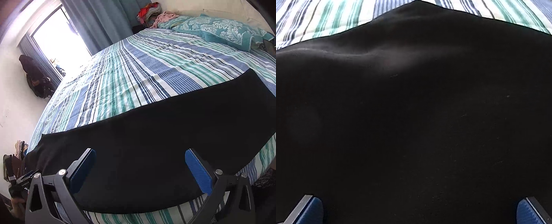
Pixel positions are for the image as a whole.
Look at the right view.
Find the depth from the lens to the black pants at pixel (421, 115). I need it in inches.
About 5 in

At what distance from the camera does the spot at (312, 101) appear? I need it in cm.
About 13 cm

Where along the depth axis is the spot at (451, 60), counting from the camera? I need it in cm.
About 15 cm

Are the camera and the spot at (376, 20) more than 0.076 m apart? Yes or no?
Yes

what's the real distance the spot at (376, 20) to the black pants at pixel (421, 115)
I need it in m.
About 0.10 m

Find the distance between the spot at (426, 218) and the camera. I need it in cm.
About 10 cm

